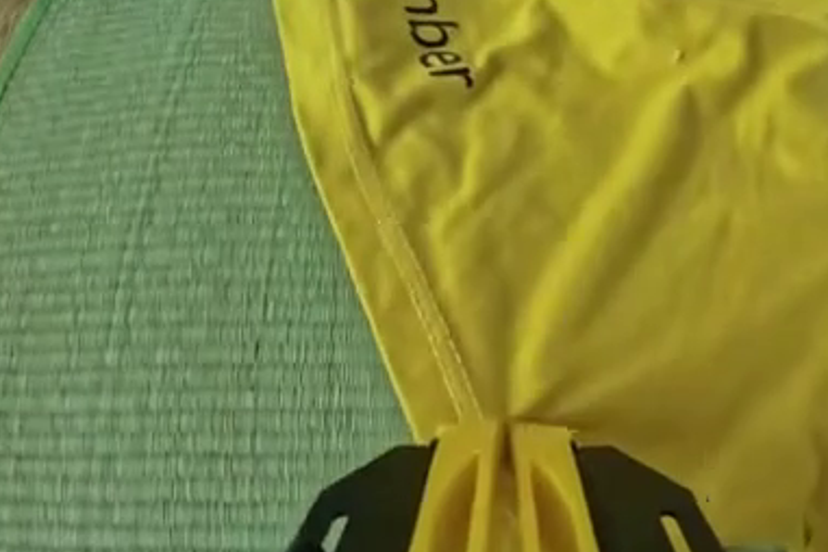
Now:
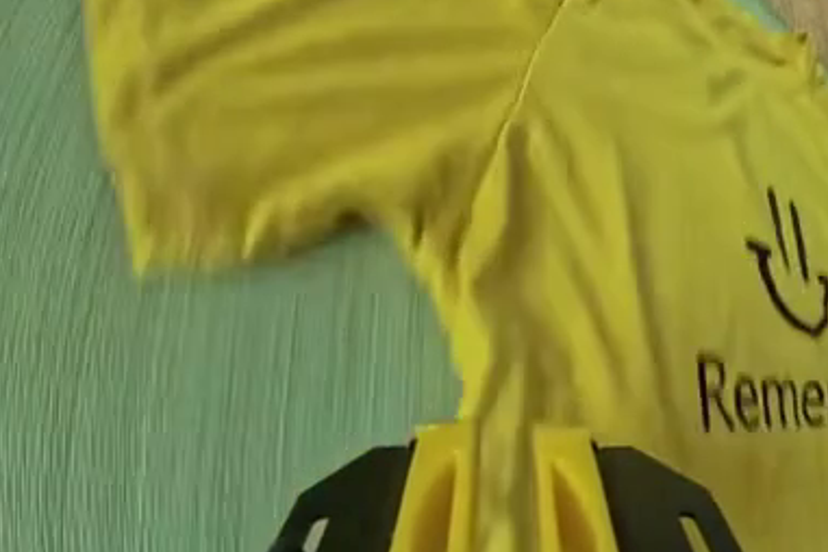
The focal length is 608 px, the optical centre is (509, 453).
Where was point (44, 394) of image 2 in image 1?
hidden
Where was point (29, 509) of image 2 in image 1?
out of view
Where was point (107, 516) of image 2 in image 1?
out of view
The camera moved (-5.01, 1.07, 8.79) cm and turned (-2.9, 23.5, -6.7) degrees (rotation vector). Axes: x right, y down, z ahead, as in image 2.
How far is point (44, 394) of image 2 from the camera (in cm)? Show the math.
Match in image 1: hidden, so can't triangulate
Estimated depth ≈ 13.2 cm
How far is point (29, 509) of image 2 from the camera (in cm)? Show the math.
Match in image 1: out of view, so can't triangulate
Estimated depth ≈ 12.8 cm
